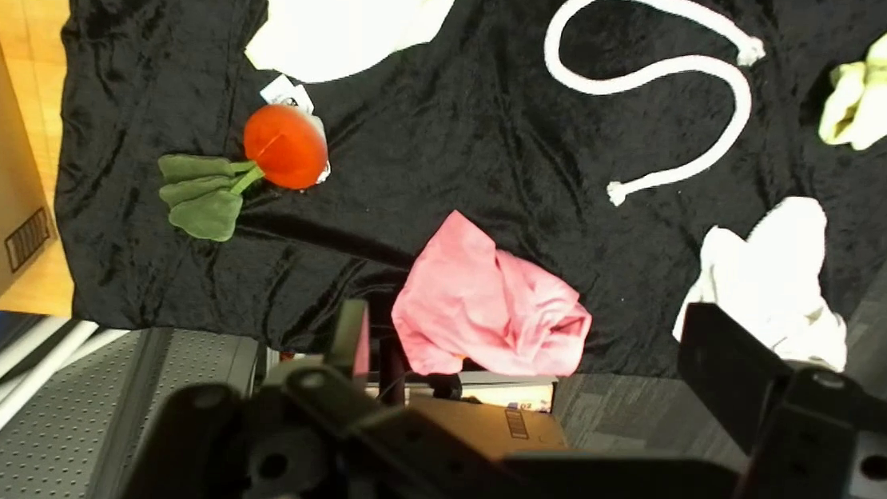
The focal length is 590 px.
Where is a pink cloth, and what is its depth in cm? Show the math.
Position in the image: (486, 308)
Endpoints: (410, 274), (563, 375)
Size in the image = sqrt((563 - 410)**2 + (375 - 274)**2) = 183 px
Physical size ~ 22.8 cm
Depth = focal length * physical size / size in the image = 590 * 22.8 / 183 = 73.5 cm
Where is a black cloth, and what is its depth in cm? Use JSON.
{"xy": [464, 134], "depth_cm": 61.9}
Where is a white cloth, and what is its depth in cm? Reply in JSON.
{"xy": [759, 272], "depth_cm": 69.3}
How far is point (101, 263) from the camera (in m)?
0.67
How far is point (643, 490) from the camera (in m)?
0.09
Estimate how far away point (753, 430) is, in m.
0.13
